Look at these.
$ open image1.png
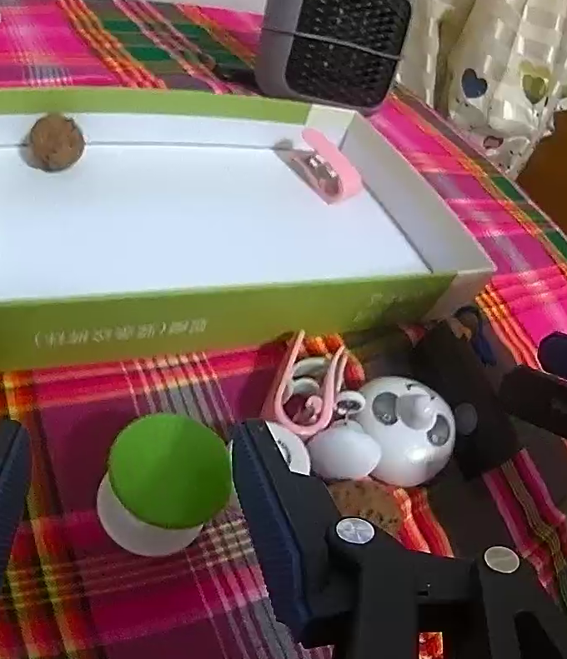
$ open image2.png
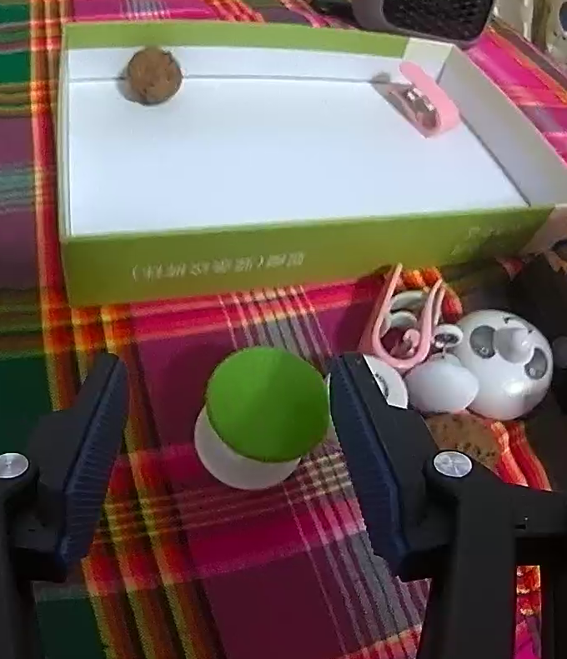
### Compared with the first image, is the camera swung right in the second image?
no

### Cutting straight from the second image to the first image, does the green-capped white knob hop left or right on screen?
left

